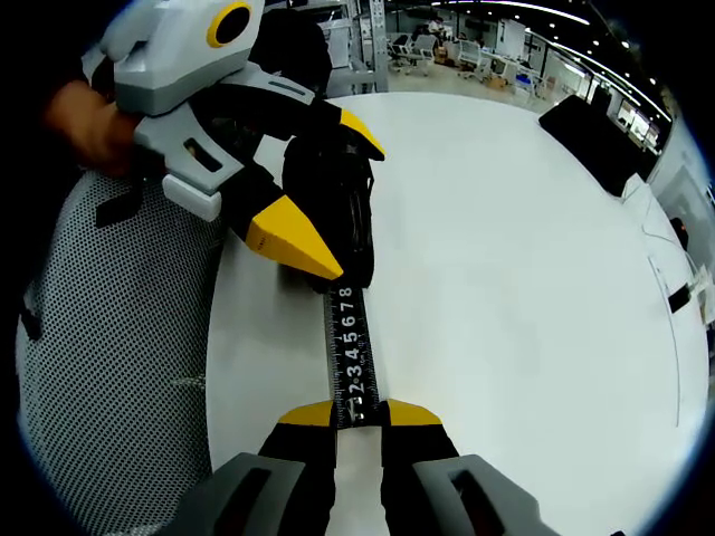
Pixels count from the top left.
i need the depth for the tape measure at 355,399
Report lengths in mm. approx. 108 millimetres
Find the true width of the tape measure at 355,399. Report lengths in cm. approx. 2.2 centimetres
